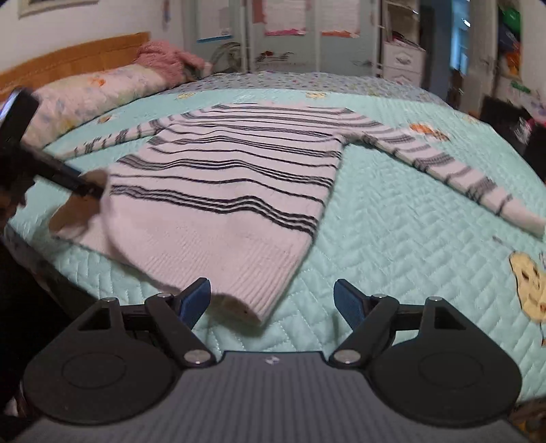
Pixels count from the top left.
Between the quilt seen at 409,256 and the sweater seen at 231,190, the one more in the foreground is the quilt.
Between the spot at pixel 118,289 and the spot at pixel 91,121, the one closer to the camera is the spot at pixel 118,289.
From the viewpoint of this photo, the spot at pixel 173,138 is 427mm away.
